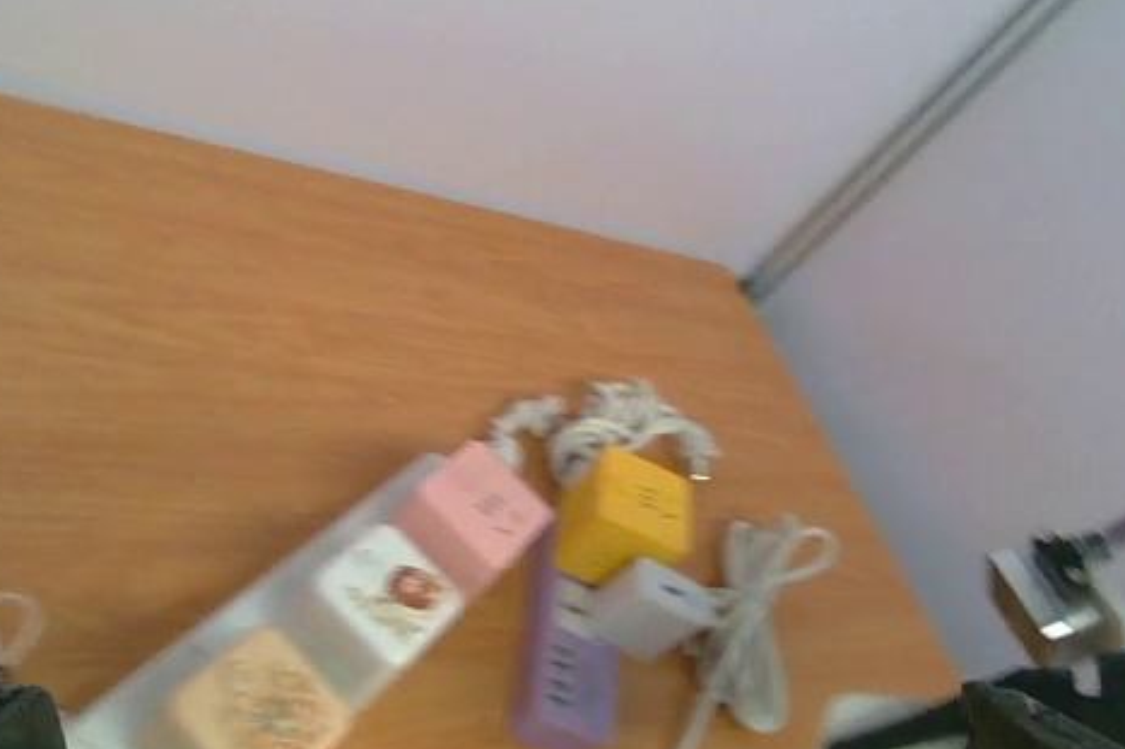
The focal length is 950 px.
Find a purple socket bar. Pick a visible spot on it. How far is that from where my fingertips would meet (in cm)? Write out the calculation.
Where the fingertips would meet: at (502, 741), depth: about 9.5 cm
Purple socket bar: at (564, 704), depth: about 50.9 cm
Forward = object depth - fingertip depth = 50.9 - 9.5 = 41.4 cm
Right of the fingertips: about 3.7 cm
Down from the fingertips: about 12.7 cm
Total distance = sqrt(forward^2 + right^2 + down^2) = sqrt(41.4^2 + 3.7^2 + 12.7^2) = 43.5 cm
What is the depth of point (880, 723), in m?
0.346
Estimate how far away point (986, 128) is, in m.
0.844
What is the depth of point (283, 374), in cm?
58.6
